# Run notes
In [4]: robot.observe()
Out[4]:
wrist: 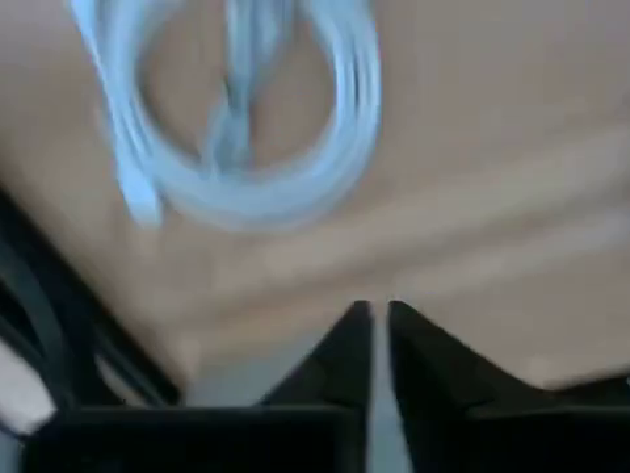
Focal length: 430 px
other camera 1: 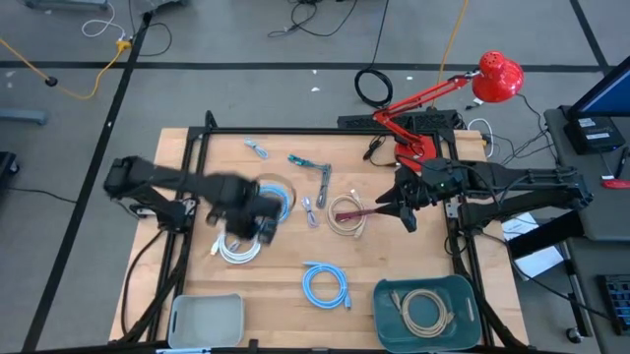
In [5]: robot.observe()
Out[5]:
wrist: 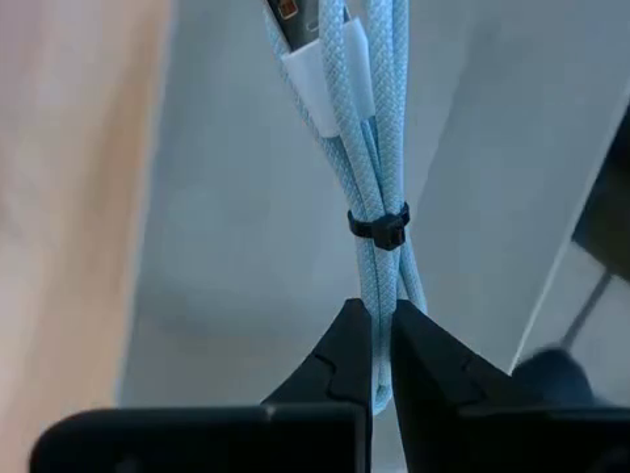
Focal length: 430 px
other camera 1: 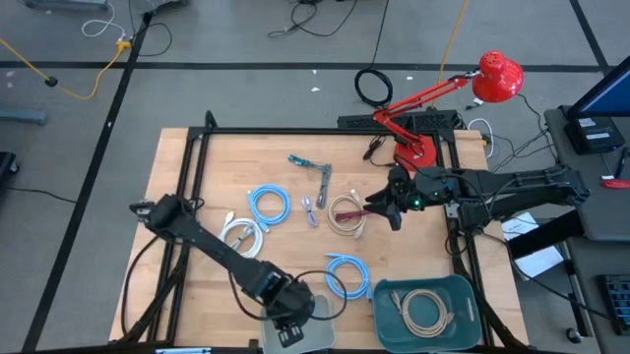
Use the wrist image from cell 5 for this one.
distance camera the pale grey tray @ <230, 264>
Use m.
0.195 meters
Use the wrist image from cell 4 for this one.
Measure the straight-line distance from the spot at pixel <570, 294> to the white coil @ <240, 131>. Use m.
0.253 meters
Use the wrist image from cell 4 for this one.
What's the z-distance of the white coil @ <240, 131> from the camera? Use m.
0.235 meters
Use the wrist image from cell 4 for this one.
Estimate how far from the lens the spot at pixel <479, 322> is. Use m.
0.316 meters
